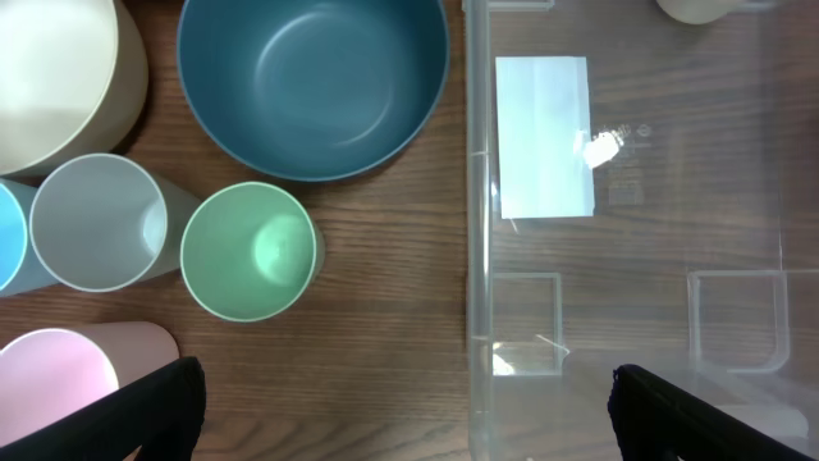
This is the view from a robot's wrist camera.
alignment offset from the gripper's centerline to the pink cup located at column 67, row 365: left 226 mm; down 125 mm
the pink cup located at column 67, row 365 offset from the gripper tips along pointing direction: 133 mm
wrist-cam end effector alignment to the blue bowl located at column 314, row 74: left 75 mm; up 41 mm
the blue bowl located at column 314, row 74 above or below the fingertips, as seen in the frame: above
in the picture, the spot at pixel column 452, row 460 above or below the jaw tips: below
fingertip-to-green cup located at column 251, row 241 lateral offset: left 117 mm
